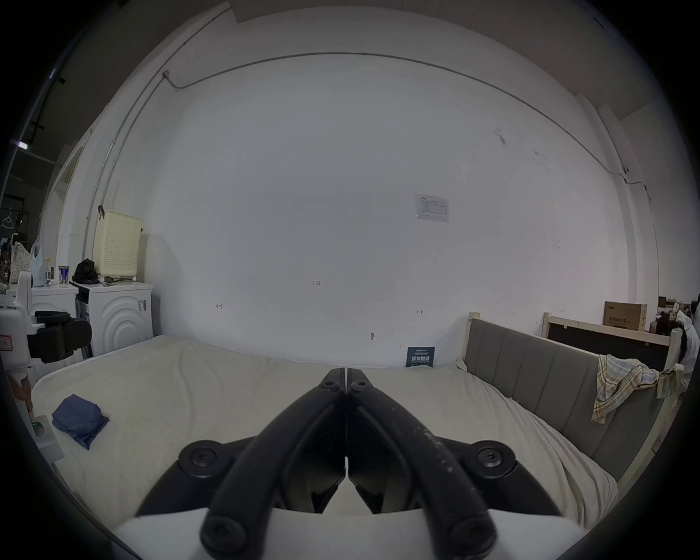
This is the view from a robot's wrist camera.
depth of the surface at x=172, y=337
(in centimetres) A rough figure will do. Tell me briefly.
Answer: About 102 cm.
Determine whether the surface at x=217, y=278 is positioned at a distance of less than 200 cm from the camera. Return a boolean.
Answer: True
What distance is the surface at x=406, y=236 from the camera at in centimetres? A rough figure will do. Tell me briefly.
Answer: The depth is 117 cm.
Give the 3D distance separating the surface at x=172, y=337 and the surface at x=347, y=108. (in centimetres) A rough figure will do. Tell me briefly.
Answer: It's about 201 cm.
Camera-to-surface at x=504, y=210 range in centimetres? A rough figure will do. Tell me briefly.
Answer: Somewhere near 117 cm.
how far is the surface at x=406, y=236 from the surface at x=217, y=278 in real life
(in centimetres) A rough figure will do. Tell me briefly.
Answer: Roughly 121 cm.
